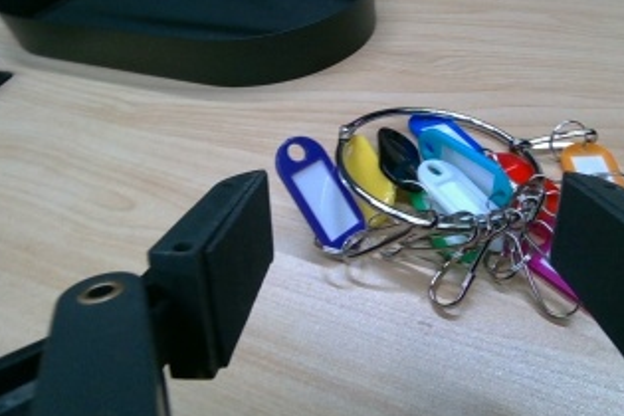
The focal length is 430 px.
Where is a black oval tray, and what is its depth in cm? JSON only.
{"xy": [228, 16], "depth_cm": 32.7}
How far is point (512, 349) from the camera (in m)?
0.134
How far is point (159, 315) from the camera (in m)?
0.065
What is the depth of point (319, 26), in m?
0.242
